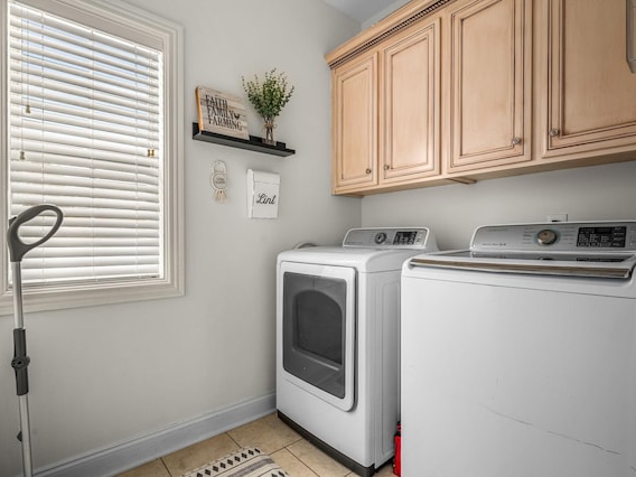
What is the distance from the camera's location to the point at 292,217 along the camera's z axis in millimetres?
2410

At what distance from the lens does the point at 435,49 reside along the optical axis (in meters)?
1.96

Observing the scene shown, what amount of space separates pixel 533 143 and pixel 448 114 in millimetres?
456

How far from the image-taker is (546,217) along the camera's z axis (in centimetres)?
189

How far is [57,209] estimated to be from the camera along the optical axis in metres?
1.22

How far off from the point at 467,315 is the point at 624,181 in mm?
1075

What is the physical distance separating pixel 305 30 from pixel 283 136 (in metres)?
0.78

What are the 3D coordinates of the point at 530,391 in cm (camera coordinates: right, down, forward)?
(70, 50, 118)

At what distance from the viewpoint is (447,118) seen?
1.92 m

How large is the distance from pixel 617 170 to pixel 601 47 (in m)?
0.58

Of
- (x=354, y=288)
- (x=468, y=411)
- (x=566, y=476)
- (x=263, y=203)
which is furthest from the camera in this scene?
(x=263, y=203)

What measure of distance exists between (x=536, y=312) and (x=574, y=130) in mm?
870

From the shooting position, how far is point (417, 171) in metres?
2.07

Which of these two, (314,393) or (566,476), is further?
(314,393)

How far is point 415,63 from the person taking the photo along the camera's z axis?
80.9 inches

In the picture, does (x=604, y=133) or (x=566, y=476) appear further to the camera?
(x=604, y=133)

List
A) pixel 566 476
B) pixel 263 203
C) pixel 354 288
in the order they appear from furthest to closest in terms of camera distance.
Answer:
pixel 263 203 > pixel 354 288 > pixel 566 476

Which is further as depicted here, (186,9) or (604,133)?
(186,9)

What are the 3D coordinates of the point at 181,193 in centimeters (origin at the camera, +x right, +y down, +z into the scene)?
(-74, -25, 189)

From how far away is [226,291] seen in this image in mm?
2108

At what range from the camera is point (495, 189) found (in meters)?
2.09

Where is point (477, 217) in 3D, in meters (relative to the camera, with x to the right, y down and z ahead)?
(0.96, -0.13, 2.16)

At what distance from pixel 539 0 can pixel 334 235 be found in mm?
1716
